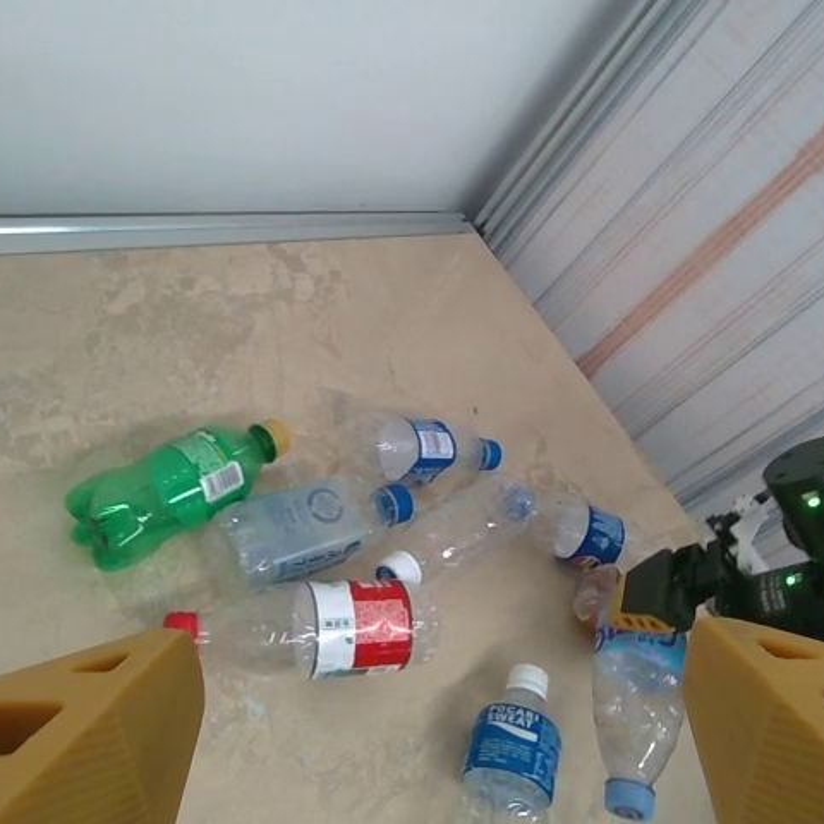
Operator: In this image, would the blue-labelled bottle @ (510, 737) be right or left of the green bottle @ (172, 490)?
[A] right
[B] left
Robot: A
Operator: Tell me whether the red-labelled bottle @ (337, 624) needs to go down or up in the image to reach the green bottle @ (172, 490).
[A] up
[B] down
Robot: A
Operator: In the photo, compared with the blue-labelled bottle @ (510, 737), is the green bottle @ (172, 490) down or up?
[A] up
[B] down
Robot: A
